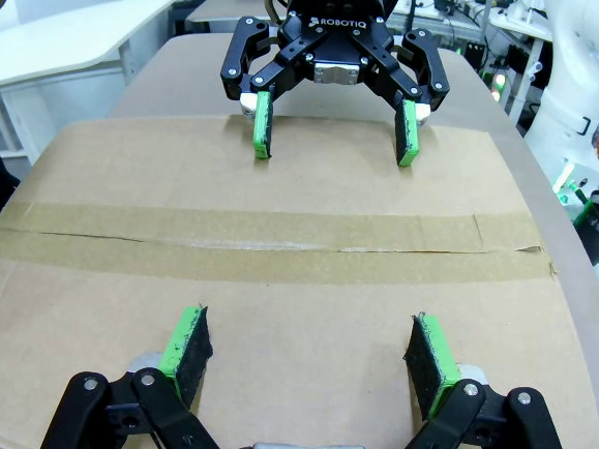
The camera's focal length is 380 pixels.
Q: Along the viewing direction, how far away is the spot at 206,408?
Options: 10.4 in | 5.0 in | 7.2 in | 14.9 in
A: 5.0 in
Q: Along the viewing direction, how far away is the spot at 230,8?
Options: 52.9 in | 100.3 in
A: 52.9 in
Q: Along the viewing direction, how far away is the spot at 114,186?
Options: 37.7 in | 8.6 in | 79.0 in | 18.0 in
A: 8.6 in
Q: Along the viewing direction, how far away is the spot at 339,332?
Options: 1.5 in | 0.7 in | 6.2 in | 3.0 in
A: 6.2 in
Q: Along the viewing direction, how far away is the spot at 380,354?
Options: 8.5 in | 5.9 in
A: 5.9 in
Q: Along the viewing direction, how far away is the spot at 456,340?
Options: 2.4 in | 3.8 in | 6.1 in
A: 6.1 in
